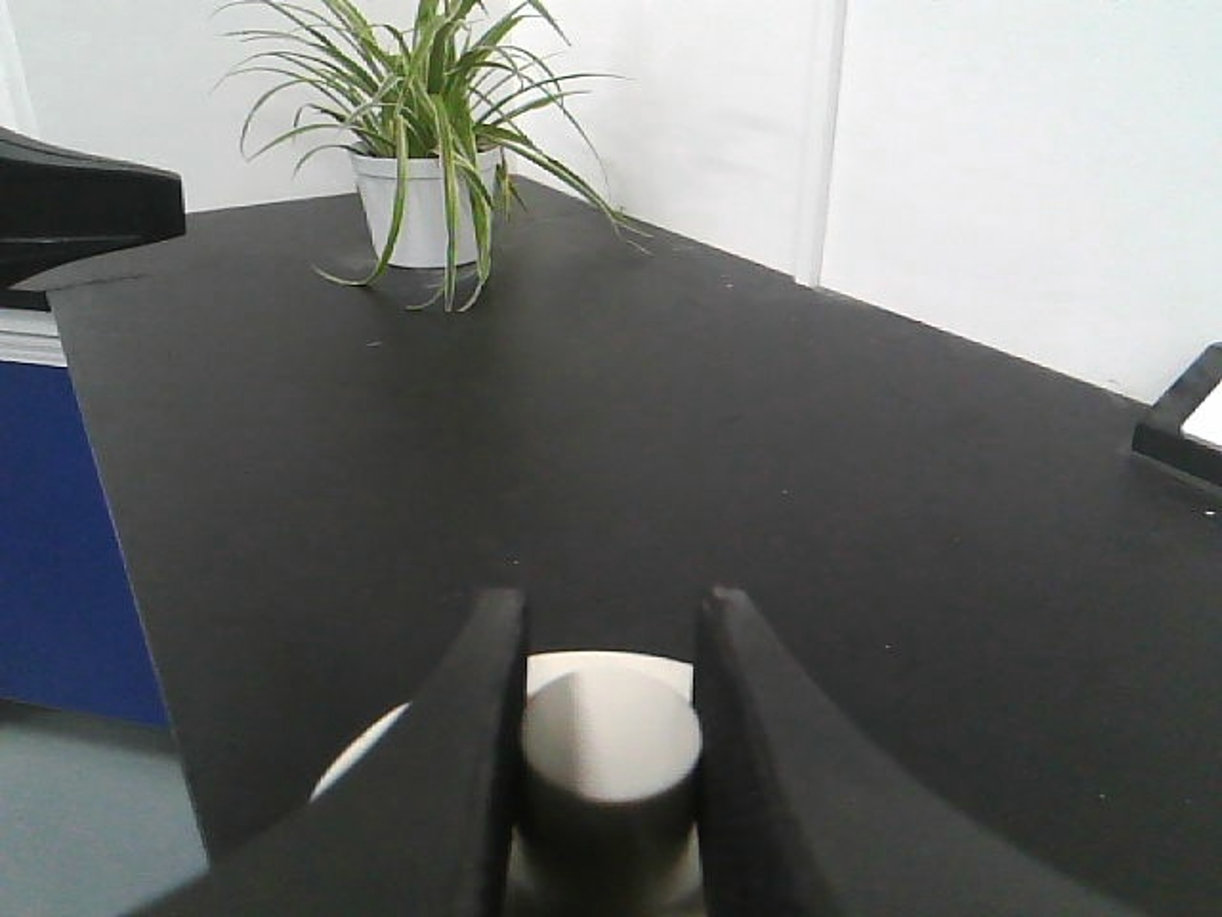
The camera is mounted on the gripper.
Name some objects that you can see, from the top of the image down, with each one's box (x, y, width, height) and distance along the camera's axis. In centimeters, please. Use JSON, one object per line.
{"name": "green potted plant", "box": [221, 0, 403, 311], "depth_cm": 104.3}
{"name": "black plastic stand", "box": [0, 128, 185, 183], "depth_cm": 31.8}
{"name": "black plastic stand", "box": [1132, 344, 90, 143], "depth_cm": 67.2}

